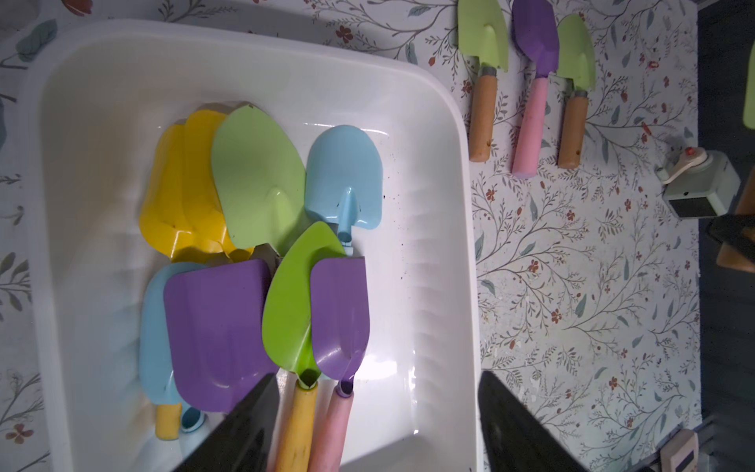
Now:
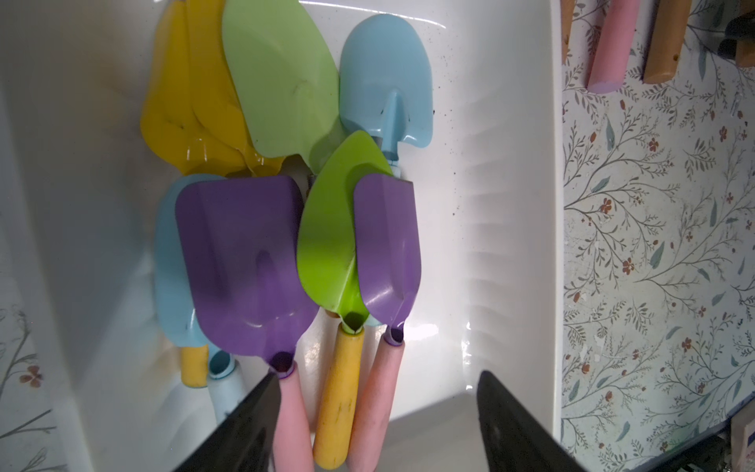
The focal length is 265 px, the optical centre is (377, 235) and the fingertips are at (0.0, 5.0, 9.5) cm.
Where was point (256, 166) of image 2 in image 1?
[233, 251]
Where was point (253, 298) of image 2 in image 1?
[223, 362]
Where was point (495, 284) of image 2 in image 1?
[434, 338]
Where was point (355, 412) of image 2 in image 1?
[309, 456]
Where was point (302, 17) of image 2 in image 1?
[277, 135]
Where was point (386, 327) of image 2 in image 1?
[337, 381]
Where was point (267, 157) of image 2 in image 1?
[241, 248]
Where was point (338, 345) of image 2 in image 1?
[295, 398]
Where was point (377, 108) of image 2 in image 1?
[334, 201]
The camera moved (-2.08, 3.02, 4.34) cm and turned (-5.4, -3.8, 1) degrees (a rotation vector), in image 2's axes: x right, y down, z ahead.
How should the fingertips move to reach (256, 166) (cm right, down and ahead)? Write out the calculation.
Same point in image 1: (233, 251)
Lens distortion: small, but non-square pixels can throw off triangulation
Estimated depth: about 14.3 cm
Right of the camera: about -6.5 cm
Down from the camera: about -3.5 cm
Offset = (right, down, depth) - fingertips = (-6.5, -3.5, 14.3) - (0.0, 5.0, 9.5) = (-6.5, -8.5, 4.8) cm
Between the fingers? no
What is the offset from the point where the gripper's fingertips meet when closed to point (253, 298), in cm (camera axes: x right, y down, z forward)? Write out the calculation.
Same point in image 1: (223, 362)
Lens distortion: small, but non-square pixels can throw off triangulation
Estimated depth: about 13.4 cm
Right of the camera: about -6.3 cm
Down from the camera: about 3.0 cm
Offset = (right, down, depth) - fingertips = (-6.3, 3.0, 13.4) - (0.0, 5.0, 9.5) = (-6.3, -2.0, 3.9) cm
Between the fingers? no
